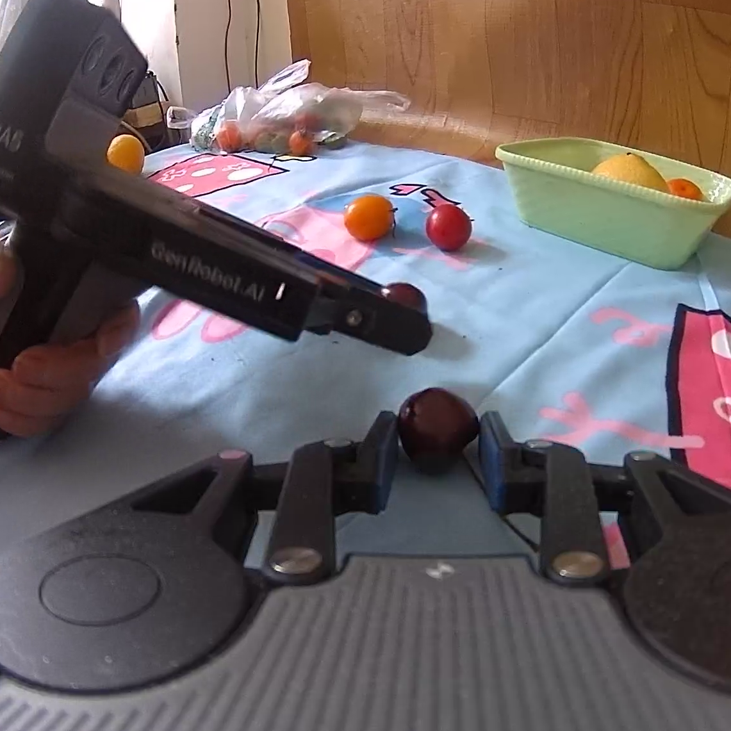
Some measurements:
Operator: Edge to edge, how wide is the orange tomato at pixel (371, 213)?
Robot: Just about 1.3 inches.
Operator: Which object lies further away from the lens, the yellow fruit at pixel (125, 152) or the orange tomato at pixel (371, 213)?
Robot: The yellow fruit is the more distant one.
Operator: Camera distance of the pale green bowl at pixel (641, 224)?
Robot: Somewhere near 11.1 inches.
